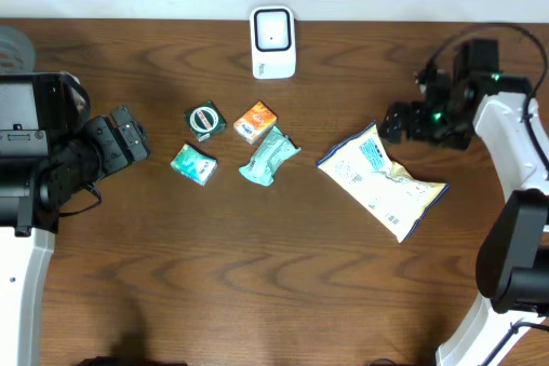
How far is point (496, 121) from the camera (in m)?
0.587
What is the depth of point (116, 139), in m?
0.572
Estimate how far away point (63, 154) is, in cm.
50.3
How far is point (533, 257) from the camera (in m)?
0.488
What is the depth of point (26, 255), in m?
0.403
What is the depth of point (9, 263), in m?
0.397
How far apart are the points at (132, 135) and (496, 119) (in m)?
0.435
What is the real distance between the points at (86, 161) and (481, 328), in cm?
49.1
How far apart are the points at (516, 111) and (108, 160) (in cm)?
48.6
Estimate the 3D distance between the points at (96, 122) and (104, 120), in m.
0.010
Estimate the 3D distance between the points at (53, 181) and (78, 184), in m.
0.104
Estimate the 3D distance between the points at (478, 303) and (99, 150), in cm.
48.2
